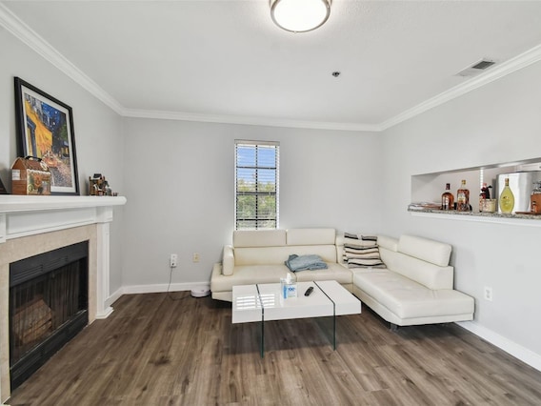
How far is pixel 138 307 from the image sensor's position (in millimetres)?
3219

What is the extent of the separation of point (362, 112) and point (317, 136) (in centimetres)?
76

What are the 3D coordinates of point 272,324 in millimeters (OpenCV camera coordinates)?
(32, 1287, 2816)

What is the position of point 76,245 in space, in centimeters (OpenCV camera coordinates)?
(-182, 40, 257)

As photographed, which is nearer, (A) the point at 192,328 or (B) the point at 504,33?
(B) the point at 504,33

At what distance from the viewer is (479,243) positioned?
8.16 ft

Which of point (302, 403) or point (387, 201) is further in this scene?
point (387, 201)

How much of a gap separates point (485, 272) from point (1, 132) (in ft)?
13.0

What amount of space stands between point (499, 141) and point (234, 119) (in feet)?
9.97

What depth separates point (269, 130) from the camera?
3.96 metres

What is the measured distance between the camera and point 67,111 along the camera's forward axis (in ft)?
8.00

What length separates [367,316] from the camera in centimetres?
292

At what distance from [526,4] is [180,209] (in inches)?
149

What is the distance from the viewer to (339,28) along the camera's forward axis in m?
1.79

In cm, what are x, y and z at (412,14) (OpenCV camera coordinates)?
(90, -119, 164)

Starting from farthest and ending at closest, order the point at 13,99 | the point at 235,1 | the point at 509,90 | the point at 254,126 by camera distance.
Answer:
the point at 254,126 → the point at 509,90 → the point at 13,99 → the point at 235,1

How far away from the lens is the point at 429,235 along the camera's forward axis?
3149mm

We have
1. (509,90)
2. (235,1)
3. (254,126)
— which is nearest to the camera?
(235,1)

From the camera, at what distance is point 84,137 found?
2.75 metres

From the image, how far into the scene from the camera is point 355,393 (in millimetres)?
1774

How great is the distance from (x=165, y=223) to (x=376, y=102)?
3.18 meters

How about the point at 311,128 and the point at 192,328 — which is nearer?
the point at 192,328

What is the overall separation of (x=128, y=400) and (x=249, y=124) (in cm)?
330
